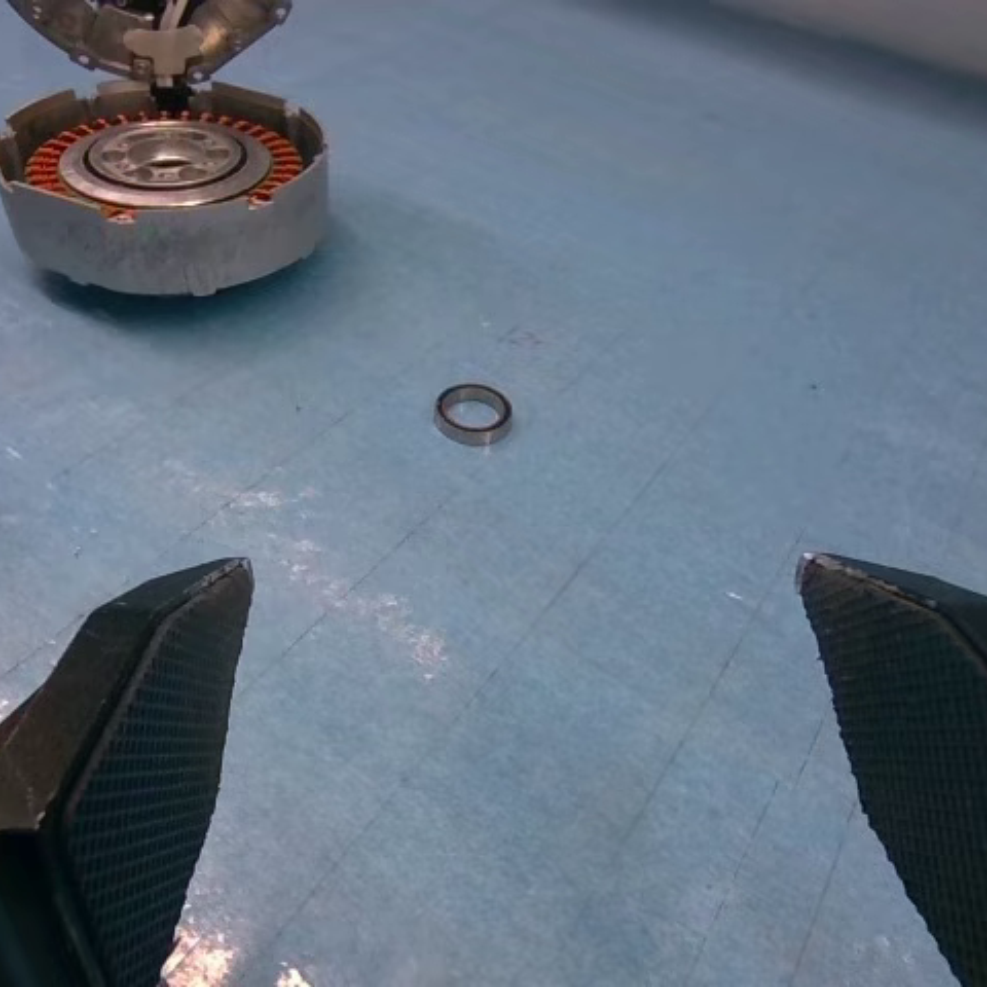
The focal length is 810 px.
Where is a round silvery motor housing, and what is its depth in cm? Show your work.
Pixel: (132, 196)
Endpoints: (1, 189), (325, 189)
Size in pixels = 325 - 1 = 324 px
Actual size: about 9.1 cm
Distance = focal length * actual size / size in pixels = 810 * 9.1 / 324 = 22.8 cm
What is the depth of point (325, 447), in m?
0.207
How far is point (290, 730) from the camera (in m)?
0.154
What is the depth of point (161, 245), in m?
0.222
